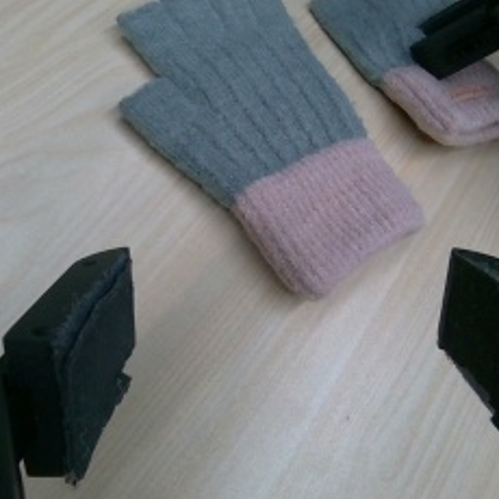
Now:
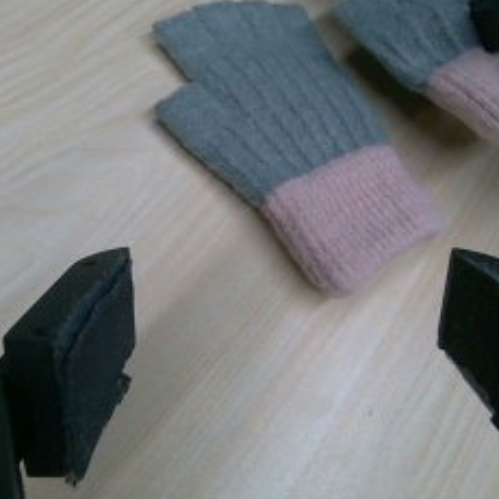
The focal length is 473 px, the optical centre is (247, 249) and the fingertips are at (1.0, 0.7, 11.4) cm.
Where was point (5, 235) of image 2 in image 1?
out of view
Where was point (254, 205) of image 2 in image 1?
[225, 205]
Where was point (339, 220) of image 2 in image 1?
[313, 219]
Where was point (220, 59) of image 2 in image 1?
[189, 52]
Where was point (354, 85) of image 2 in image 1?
[330, 76]
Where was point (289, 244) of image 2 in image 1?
[261, 245]
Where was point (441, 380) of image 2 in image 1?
[421, 383]
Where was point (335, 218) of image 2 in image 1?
[308, 217]
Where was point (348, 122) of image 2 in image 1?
[323, 115]
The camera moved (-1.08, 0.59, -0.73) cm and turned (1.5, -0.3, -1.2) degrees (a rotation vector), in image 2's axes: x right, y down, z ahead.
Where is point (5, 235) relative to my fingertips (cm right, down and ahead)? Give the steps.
Same point in image 1: out of view, so can't triangulate
Depth by eye ≈ 17.1 cm
Right of the camera = (x - centre x) * depth / focal length = (5 - 247) * 17.1 / 473 = -8.7 cm
Down from the camera = (y - centre y) * depth / focal length = (235 - 249) * 17.1 / 473 = -0.5 cm
From the fingertips = (right, down, depth) - fingertips = (-8.7, -0.5, 17.1) - (1.0, 0.7, 11.4) = (-9.7, -1.2, 5.7) cm
If I closed now, would that point be between the fingertips? no
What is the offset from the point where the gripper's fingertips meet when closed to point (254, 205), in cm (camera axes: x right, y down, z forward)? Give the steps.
Same point in image 1: (225, 205)
Lens distortion: small
Corrected for the turn = (225, 205) rotated by (-1.5, 0.3, 1.2) degrees = (228, 217)
Shift in x = 228 - 254 = -26 px
Pixels from centre = 228 - 247 = -19 px
Depth = (focal length * move right - pixels from centre * move ahead) / shift = (473 * (-1.08) - (-19) * (-0.73)) / (-26) = (-510.84 - 13.87) / (-26) = -524.71 / (-26) = 20.2 cm
Right of the camera = (x - centre x) * depth / focal length = (254 - 247) * 20.2 / 473 = 0.3 cm
Down from the camera = (y - centre y) * depth / focal length = (205 - 249) * 20.2 / 473 = -1.9 cm
From the fingertips = (right, down, depth) - fingertips = (0.3, -1.9, 20.2) - (1.0, 0.7, 11.4) = (-0.7, -2.6, 8.8) cm
If I closed now, would that point be between the fingertips? no
